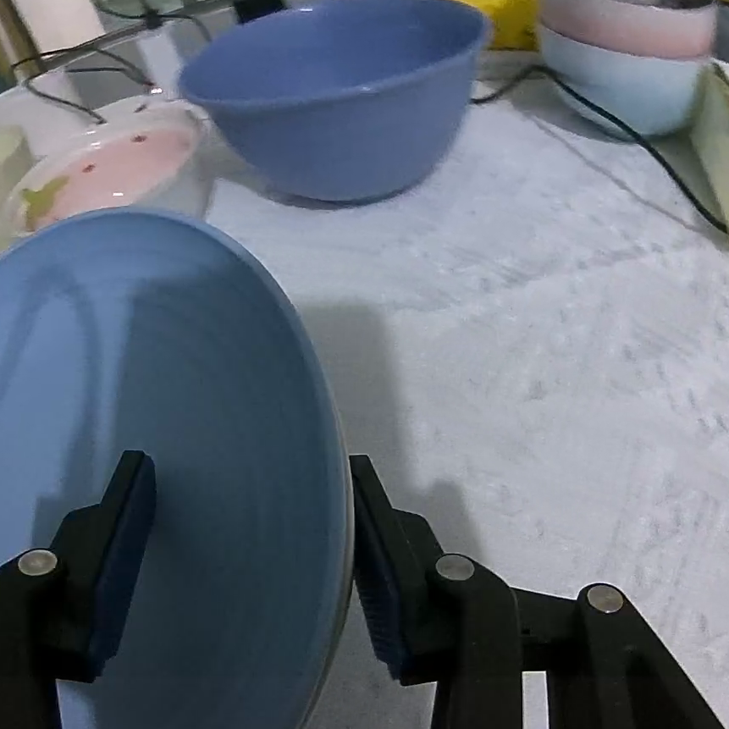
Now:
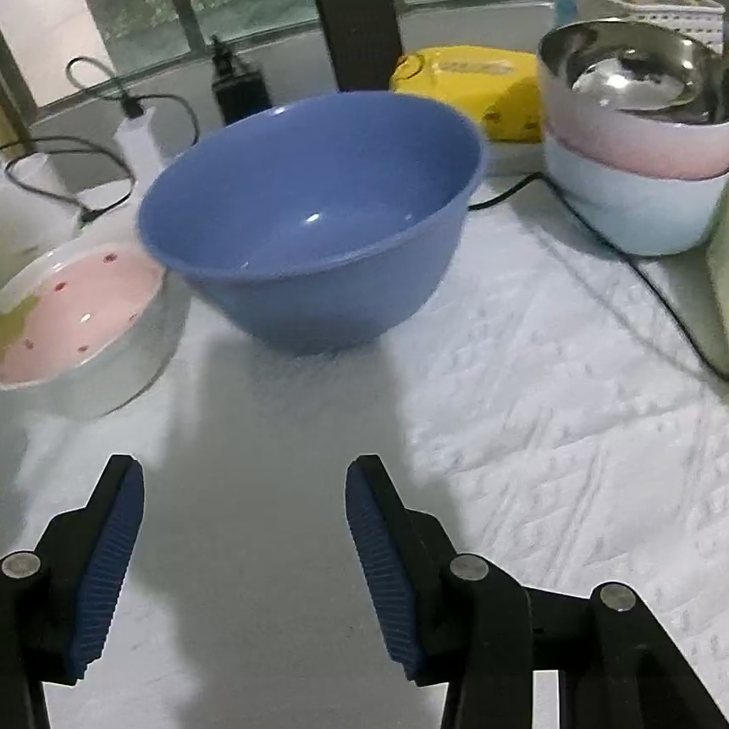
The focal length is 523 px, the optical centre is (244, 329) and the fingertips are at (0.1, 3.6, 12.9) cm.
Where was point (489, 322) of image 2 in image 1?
[498, 182]
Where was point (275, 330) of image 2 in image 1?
[306, 174]
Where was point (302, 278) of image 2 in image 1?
[328, 106]
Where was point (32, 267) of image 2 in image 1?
[60, 151]
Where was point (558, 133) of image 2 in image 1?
[551, 24]
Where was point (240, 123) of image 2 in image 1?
[262, 19]
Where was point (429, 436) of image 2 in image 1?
[454, 267]
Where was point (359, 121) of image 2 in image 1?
[370, 13]
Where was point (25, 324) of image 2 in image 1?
[54, 202]
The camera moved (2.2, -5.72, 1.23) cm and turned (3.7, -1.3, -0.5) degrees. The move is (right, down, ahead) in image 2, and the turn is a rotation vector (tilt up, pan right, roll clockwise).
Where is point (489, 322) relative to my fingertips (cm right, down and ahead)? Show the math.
Same point in image 1: (498, 182)
Lens distortion: too large to triangulate
Depth: about 23.5 cm
Right of the camera: about 11.9 cm
Down from the camera: about -0.3 cm
Offset = (right, down, depth) - fingertips = (11.9, -0.3, 23.5) - (0.1, 3.6, 12.9) = (11.8, -3.9, 10.6) cm
Would the fingertips close on that exact spot? no
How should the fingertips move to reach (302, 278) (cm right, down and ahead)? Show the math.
Same point in image 1: (328, 106)
Lens distortion: too large to triangulate
Depth: about 17.8 cm
Right of the camera = (x - centre x) * depth / focal length = (302 - 244) * 17.8 / 523 = 2.0 cm
Down from the camera = (y - centre y) * depth / focal length = (278 - 329) * 17.8 / 523 = -1.7 cm
Offset = (right, down, depth) - fingertips = (2.0, -1.7, 17.8) - (0.1, 3.6, 12.9) = (1.9, -5.3, 4.9) cm
Would the fingertips close on that exact spot? no
